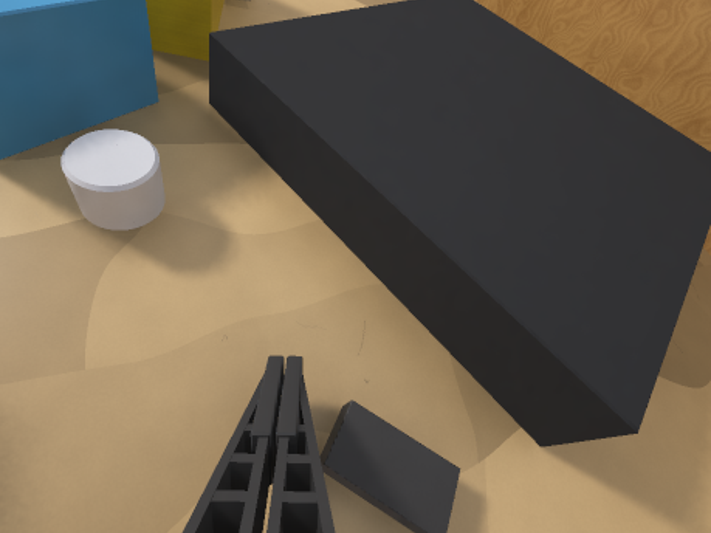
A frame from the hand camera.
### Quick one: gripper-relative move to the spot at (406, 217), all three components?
4.3 centimeters to the right, 4.7 centimeters up and 2.9 centimeters forward.

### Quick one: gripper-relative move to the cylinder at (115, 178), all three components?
6.2 centimeters to the left, 6.1 centimeters up and 2.7 centimeters forward.

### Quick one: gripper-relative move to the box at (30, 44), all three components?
9.5 centimeters to the left, 10.8 centimeters up and 4.4 centimeters forward.

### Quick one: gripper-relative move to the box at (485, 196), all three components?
8.0 centimeters to the right, 5.2 centimeters up and 4.9 centimeters forward.

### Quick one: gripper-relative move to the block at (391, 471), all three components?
3.3 centimeters to the right, 2.3 centimeters down and 1.5 centimeters back.

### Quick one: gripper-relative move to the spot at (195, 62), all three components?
6.5 centimeters to the left, 12.0 centimeters up and 14.1 centimeters forward.

